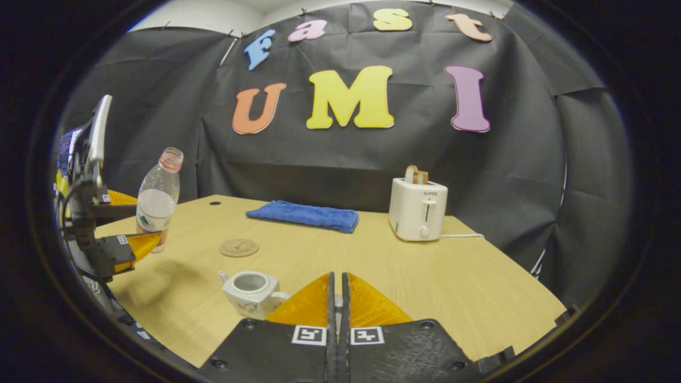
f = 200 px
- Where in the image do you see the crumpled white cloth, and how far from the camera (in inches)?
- I can't answer that: there isn't a crumpled white cloth in the photo.
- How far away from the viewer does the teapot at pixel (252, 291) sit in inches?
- The depth at the teapot at pixel (252, 291) is 6.8 inches.
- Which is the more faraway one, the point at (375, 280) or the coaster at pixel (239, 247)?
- Checking the point at (375, 280) against the coaster at pixel (239, 247), the farther from the camera turns out to be the coaster at pixel (239, 247).
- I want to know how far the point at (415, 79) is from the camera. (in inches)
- The camera's distance to the point at (415, 79) comes out to 23.0 inches.
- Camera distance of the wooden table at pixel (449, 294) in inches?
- The z-distance from the camera to the wooden table at pixel (449, 294) is 9.4 inches.
